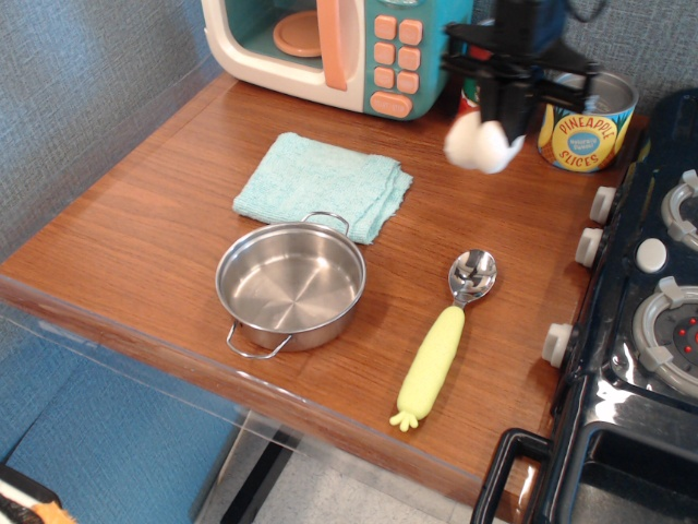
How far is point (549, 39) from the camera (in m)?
0.402
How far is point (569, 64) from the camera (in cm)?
38.8
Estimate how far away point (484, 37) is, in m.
0.414
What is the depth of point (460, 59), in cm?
43.2
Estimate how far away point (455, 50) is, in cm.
43.4
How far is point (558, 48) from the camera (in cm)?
40.2
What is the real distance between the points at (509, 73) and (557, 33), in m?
0.037
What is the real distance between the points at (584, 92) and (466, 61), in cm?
7.9
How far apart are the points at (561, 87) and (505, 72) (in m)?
0.036
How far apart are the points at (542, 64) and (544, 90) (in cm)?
1.9
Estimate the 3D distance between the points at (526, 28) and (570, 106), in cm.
5.5
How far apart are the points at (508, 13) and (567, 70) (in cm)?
4.7
